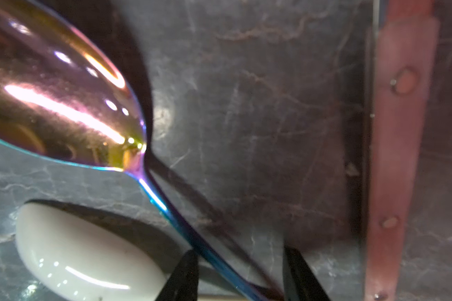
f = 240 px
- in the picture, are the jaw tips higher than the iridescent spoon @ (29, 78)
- No.
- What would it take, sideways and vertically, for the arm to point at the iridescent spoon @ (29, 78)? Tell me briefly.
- About 5.5 centimetres to the left and 7.3 centimetres up.
